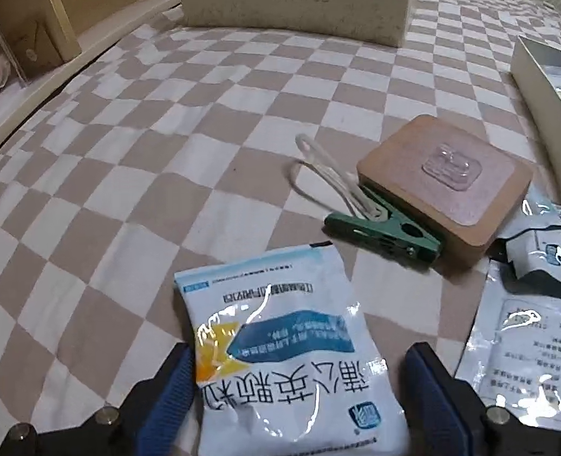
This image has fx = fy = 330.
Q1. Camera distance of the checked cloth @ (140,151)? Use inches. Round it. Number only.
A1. 8

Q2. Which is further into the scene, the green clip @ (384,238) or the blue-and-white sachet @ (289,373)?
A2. green clip

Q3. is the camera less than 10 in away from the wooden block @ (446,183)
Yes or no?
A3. Yes.

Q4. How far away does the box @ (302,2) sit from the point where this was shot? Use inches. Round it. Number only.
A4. 13

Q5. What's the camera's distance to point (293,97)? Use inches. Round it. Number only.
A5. 9

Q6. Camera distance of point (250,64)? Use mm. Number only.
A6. 284

